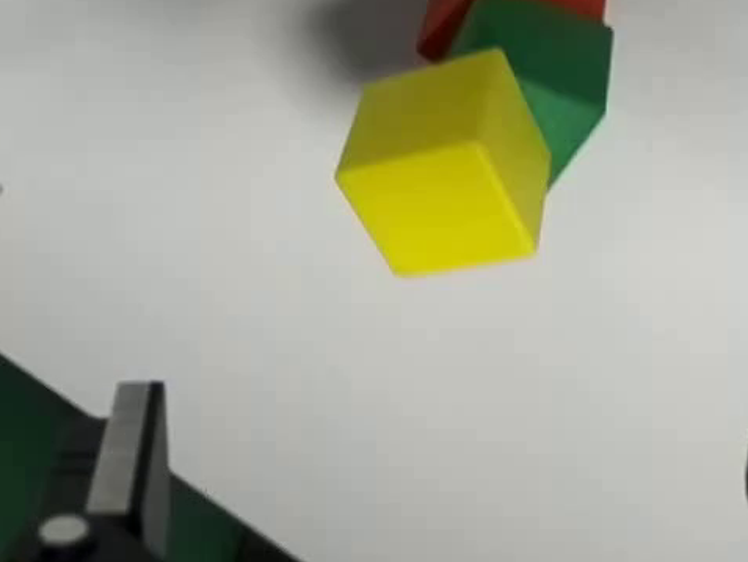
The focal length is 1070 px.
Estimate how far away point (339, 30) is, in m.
0.476
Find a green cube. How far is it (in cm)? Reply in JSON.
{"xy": [554, 44], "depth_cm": 37.3}
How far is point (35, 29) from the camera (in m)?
0.528
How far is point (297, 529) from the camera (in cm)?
83.6
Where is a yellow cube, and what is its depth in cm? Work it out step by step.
Location: (442, 173)
Edges: (348, 200), (543, 141)
Apparent size = √((543 - 348)² + (200 - 141)²) = 204 px
Actual size ≈ 6.8 cm
Depth = focal length · actual size / apparent size = 1070 · 6.8 / 204 = 35.7 cm
